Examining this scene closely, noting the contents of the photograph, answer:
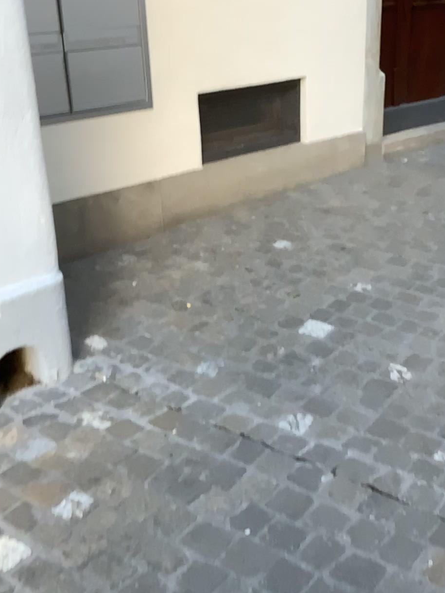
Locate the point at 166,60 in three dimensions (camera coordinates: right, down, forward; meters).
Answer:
(-0.26, -1.09, 3.61)

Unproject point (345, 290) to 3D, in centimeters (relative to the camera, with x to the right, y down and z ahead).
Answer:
(50, -2, 316)

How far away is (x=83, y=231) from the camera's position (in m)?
3.53

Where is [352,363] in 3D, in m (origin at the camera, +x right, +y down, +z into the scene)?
(0.45, 0.23, 2.64)

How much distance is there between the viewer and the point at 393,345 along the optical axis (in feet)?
8.96

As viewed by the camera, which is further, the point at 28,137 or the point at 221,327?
the point at 221,327

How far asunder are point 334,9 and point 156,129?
1401 millimetres

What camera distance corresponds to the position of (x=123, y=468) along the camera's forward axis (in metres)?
2.15

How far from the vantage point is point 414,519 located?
1907 mm

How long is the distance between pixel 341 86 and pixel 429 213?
3.39 ft

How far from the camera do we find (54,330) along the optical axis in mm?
2529

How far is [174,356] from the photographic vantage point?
275 centimetres

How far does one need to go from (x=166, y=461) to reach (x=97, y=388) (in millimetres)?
487

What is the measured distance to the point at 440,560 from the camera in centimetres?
178

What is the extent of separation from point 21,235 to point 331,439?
1.11m

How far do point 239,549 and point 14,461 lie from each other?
73 cm

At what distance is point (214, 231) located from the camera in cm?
382

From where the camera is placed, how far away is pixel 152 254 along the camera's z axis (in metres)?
3.59

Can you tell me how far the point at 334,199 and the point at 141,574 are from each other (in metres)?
2.85
